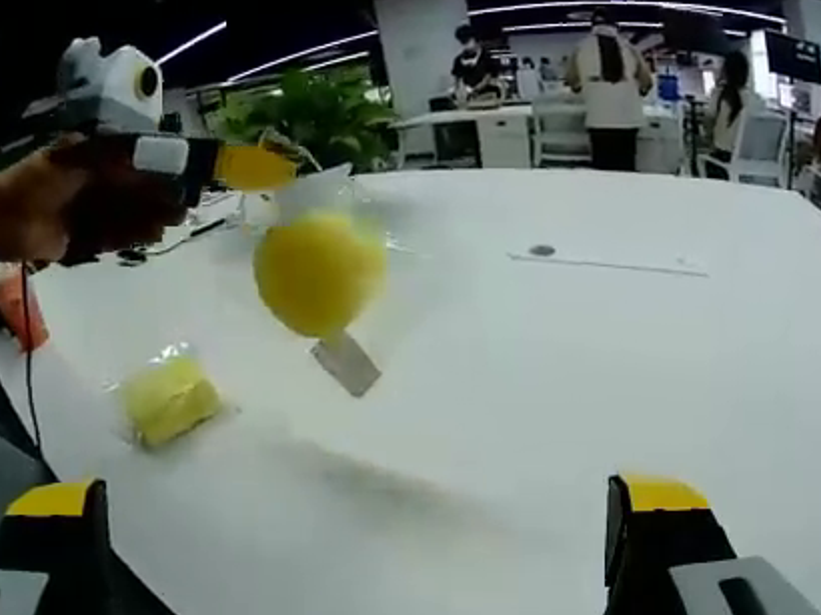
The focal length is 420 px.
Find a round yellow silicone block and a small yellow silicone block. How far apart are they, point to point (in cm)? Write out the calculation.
Round yellow silicone block: pixel (321, 267), depth ~ 23.4 cm
Small yellow silicone block: pixel (169, 397), depth ~ 36.2 cm
Gap across the image ~ 19.2 cm
Depth gap = 36.2 - 23.4 = 12.8 cm
Total distance = sqrt(gap across the image**2 + depth gap**2) = sqrt(19.2**2 + 12.8**2) = 23.1 cm
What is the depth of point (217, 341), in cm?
52.9
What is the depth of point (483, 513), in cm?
24.4
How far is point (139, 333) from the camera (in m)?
0.60
